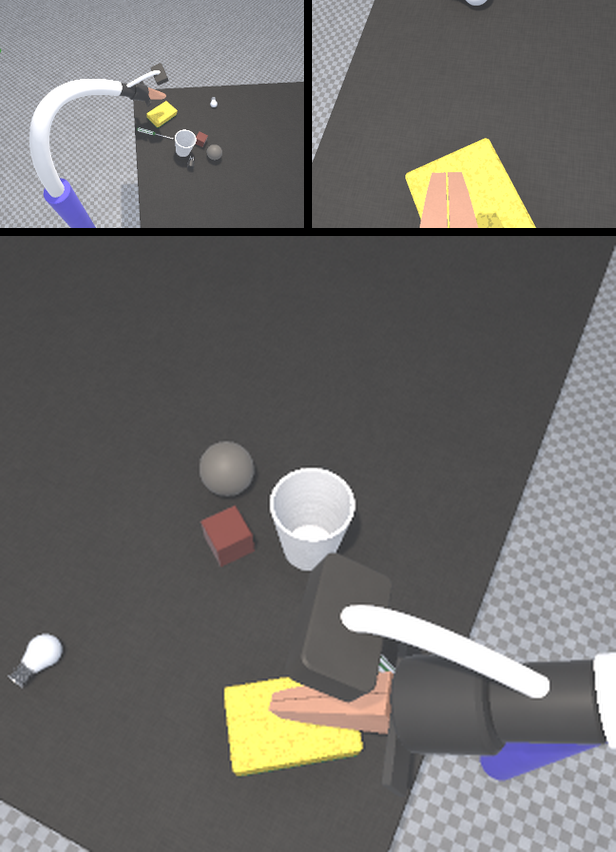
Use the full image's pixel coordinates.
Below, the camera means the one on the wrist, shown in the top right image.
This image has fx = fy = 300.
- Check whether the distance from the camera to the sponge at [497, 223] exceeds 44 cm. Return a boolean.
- False
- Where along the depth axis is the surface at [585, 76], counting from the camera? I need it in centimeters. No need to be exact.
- 29 cm.
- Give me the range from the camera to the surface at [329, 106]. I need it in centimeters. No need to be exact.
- 139 cm.
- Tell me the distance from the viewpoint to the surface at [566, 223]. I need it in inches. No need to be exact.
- 9 in.
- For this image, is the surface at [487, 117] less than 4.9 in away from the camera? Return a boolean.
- False
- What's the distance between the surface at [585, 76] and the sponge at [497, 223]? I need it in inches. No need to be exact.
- 6 in.
